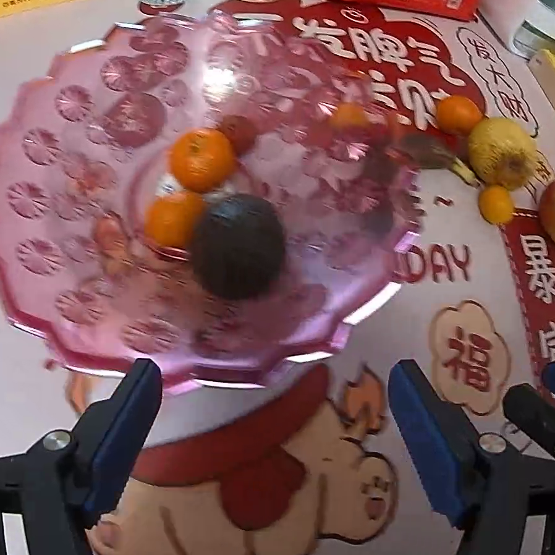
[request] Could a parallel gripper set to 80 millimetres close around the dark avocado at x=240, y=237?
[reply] Yes
